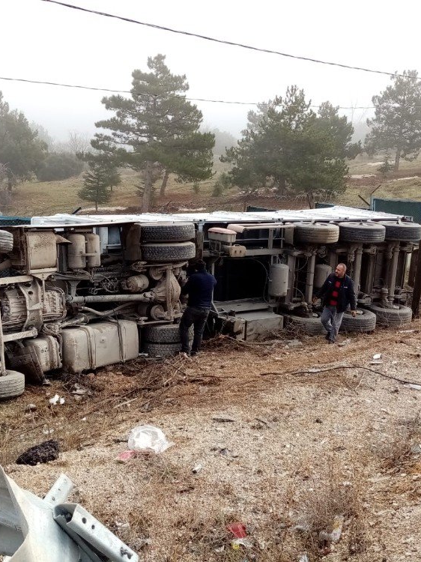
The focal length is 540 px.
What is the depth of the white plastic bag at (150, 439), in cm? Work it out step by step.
Endpoints: (127, 438), (172, 443)
Physical size ≈ 40.4 cm
Size in the image = √((172 - 127)² + (443 - 438)²) = 45 px
Depth = focal length · physical size / size in the image = 540 · 40.4 / 45 = 484.8 cm
